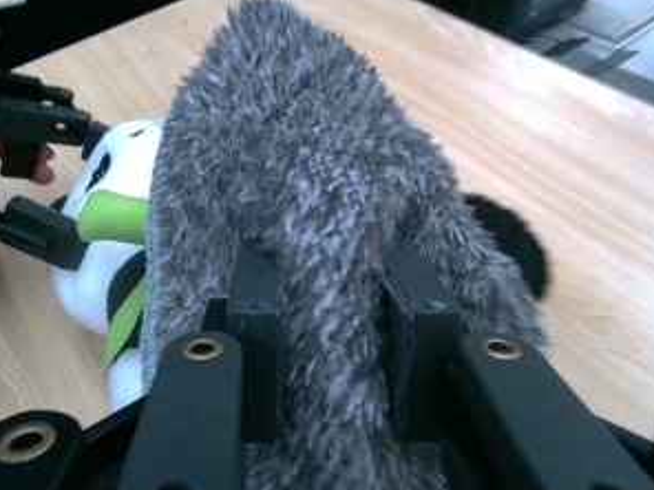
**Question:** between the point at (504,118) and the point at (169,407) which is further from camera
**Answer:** the point at (504,118)

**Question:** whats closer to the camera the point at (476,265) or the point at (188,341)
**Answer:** the point at (188,341)

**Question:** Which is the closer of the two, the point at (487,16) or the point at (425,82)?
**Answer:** the point at (425,82)

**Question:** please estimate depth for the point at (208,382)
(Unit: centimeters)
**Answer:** approx. 6.2 cm

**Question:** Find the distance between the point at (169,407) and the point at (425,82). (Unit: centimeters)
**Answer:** approx. 39.3 cm

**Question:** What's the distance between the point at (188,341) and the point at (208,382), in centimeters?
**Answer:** approx. 1.0 cm

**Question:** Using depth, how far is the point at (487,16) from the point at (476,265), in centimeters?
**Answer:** approx. 157.8 cm

